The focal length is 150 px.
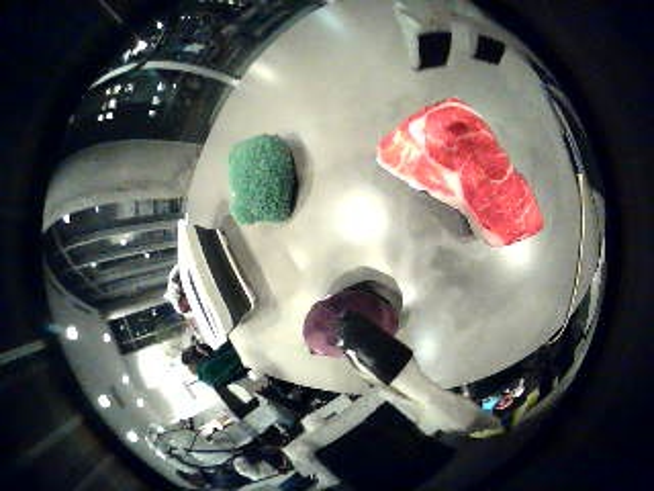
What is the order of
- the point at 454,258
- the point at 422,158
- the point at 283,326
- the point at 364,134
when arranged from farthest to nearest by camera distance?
the point at 283,326 → the point at 364,134 → the point at 454,258 → the point at 422,158

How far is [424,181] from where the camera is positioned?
0.110m

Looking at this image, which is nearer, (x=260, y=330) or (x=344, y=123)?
(x=344, y=123)

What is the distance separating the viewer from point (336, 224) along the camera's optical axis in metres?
0.215

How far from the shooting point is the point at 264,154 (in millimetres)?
172

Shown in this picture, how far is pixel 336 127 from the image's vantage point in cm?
19.2

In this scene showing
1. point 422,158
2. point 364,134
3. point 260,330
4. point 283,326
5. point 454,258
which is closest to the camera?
point 422,158

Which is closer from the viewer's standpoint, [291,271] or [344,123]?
[344,123]

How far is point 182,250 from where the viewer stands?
1.228 ft

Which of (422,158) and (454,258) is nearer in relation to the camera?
(422,158)

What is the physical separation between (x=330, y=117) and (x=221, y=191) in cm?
37.7

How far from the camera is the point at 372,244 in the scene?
0.191 metres

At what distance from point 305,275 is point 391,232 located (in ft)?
0.513

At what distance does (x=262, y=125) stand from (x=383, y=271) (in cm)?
37.0

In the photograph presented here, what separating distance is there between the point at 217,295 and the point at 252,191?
226mm

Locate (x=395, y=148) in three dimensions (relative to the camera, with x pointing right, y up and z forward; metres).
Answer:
(0.062, 0.081, 0.114)

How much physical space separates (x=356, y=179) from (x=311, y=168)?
7.7 cm

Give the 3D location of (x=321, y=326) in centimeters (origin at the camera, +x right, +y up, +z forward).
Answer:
(-0.2, -8.9, 15.0)

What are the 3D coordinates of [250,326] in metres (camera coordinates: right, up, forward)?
(-0.236, -0.272, 0.426)

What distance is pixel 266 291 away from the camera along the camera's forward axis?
0.334 meters

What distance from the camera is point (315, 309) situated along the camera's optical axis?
0.562 ft

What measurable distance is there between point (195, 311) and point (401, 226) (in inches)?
27.80

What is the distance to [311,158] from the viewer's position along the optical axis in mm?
222
